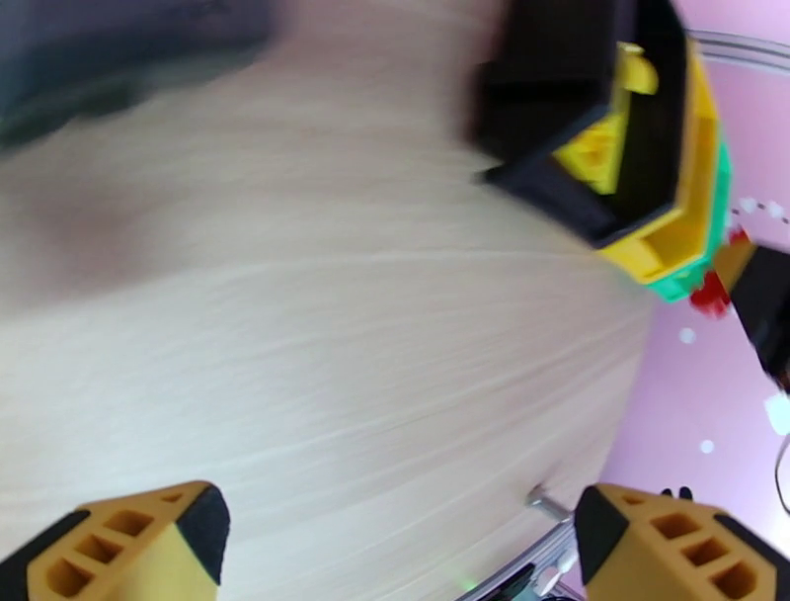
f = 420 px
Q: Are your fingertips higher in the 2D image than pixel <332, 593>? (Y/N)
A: Y
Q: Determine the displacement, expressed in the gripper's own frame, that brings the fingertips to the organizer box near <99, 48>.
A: left 10.0 cm, then up 12.2 cm, then forward 5.7 cm
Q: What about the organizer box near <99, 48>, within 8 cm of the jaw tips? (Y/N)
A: N
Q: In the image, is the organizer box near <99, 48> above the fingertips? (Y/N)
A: Y
